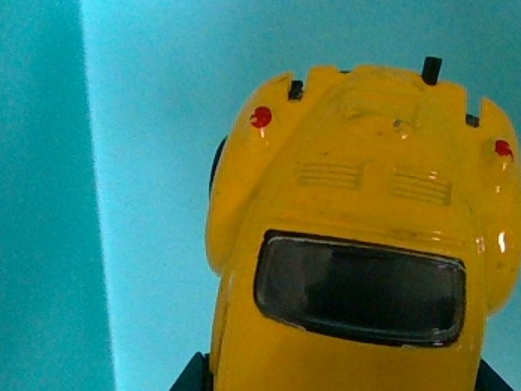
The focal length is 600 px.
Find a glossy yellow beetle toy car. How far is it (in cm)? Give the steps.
Position in the image: (366, 224)
Edges: (215, 317), (487, 317)
Span in pixels = 487 − 215 = 272 px
Real span ≈ 3.6 cm
Distance = focal length × real span / span in pixels = 600 × 3.6 / 272 = 7.9 cm
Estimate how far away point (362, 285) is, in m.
0.07
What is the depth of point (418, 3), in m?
0.17
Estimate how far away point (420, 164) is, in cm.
7.7
